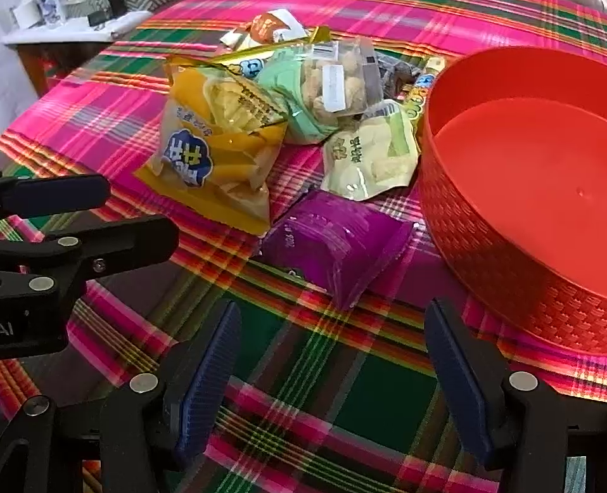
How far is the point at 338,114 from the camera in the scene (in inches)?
8.40

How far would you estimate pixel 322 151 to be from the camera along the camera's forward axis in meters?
0.255

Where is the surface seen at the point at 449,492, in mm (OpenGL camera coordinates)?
(57, -103, -129)

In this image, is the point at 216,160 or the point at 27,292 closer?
the point at 27,292

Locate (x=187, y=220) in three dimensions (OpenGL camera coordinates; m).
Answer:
(-0.073, 0.015, -0.235)

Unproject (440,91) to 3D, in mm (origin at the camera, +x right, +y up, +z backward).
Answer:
(82, 92, -211)

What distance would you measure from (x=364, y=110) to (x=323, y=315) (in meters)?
0.123

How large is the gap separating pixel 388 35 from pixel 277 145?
22.9 centimetres

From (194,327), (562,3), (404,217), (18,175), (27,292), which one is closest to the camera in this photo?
(27,292)

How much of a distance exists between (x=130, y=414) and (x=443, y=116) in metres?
0.241

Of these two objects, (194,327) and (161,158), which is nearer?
(194,327)

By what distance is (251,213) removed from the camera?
0.215 meters

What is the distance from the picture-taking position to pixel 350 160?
217 millimetres

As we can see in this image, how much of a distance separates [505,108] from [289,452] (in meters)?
0.267

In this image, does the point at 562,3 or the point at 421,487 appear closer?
the point at 421,487

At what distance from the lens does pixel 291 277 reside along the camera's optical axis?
0.202 metres

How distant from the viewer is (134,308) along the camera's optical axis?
7.92 inches

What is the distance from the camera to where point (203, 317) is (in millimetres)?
194

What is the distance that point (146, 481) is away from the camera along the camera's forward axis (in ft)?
0.177

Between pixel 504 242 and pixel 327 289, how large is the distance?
0.083 m

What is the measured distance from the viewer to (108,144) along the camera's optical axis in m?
0.299

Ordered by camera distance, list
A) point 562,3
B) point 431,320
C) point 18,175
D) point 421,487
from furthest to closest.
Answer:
point 562,3, point 18,175, point 421,487, point 431,320

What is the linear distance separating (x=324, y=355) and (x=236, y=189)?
10.1 cm
